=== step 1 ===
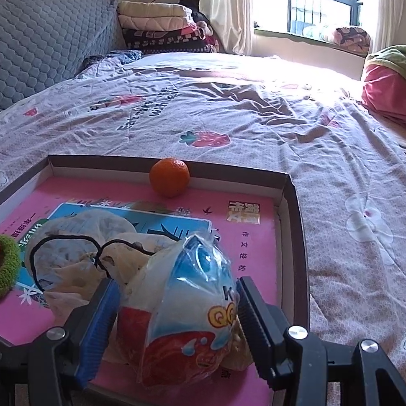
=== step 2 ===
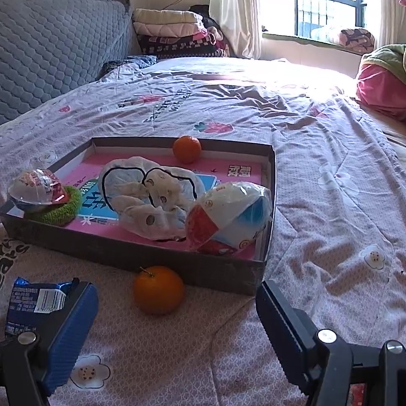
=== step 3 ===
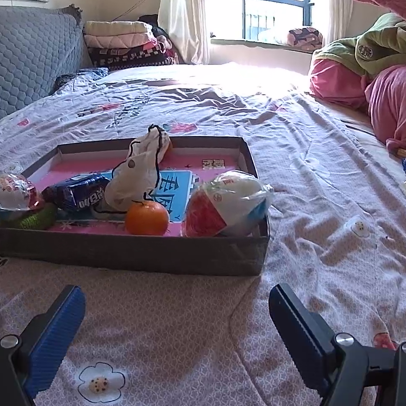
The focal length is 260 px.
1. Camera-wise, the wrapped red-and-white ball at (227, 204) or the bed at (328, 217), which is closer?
wrapped red-and-white ball
